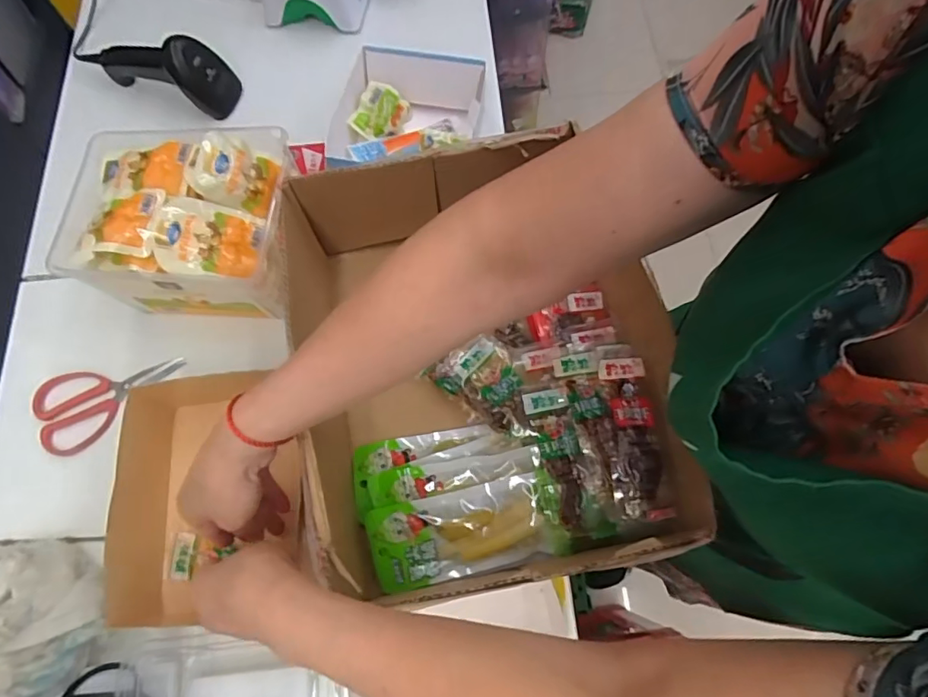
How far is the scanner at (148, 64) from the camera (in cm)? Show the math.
Endpoints: (74, 55), (233, 112)
Physical span ≈ 21.1 cm
Span in the image = √((233 - 74)² + (112 - 55)²) = 169 px
Focal length ≈ 540 px
Depth = focal length · physical span / span in the image = 540 · 21.1 / 169 = 67.4 cm
